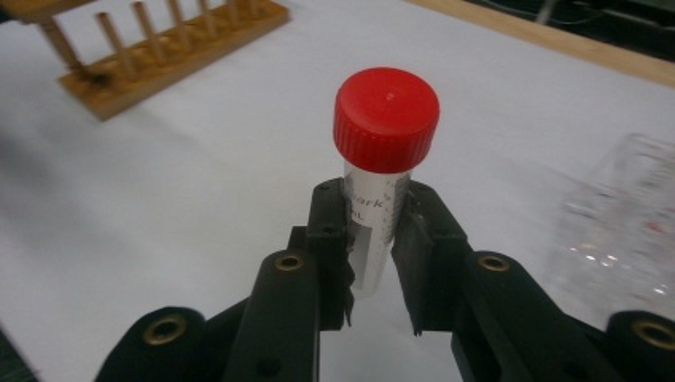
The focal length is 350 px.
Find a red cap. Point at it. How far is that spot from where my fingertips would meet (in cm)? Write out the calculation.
Where the fingertips would meet: pixel (364, 217), depth ≈ 11.2 cm
Red cap: pixel (387, 110), depth ≈ 6.6 cm
Ahead = object depth - fingertip depth = 6.6 - 11.2 = -4.6 cm
Right of the fingertips ≈ 0.1 cm
Down from the fingertips ≈ -2.4 cm
Total distance = sqrt(ahead^2 + right^2 + down^2) = sqrt((-4.6)^2 + 0.1^2 + (-2.4)^2) = 5.2 cm
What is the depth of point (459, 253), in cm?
7.5
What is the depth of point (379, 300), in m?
0.210
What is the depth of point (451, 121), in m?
0.309
